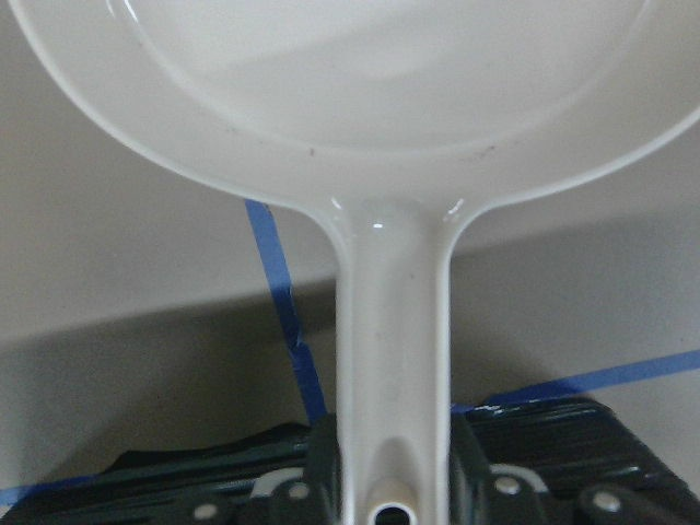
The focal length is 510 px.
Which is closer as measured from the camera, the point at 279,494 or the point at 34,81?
the point at 279,494

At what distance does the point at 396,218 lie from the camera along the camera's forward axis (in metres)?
0.140

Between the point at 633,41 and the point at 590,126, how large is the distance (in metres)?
0.036

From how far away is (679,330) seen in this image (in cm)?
23.0

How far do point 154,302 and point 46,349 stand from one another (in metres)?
0.057

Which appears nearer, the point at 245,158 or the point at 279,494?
the point at 279,494

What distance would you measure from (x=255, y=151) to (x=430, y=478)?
0.112 metres

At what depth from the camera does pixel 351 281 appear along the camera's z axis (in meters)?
0.140

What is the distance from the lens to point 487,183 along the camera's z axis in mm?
154

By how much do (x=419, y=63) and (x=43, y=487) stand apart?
0.878 feet

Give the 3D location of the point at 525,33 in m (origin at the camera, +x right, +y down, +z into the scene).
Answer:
(0.059, -0.078, 0.171)

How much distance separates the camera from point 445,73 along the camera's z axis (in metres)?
0.173

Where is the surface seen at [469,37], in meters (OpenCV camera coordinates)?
(0.040, -0.077, 0.172)

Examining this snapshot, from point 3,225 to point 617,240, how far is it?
261 mm

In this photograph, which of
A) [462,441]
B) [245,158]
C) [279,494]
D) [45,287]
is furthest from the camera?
[45,287]

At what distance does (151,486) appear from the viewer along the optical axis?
229 millimetres

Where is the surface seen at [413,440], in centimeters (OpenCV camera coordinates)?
(1.7, 4.7, 13.5)

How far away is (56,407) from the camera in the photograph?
24.1cm

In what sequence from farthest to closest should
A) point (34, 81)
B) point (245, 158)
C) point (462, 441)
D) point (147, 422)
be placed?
point (147, 422)
point (34, 81)
point (245, 158)
point (462, 441)

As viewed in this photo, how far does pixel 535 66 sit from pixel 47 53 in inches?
5.92

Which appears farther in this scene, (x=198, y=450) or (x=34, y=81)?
(x=198, y=450)

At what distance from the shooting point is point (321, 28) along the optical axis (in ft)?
0.564

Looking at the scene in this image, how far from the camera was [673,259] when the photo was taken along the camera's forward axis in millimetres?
219
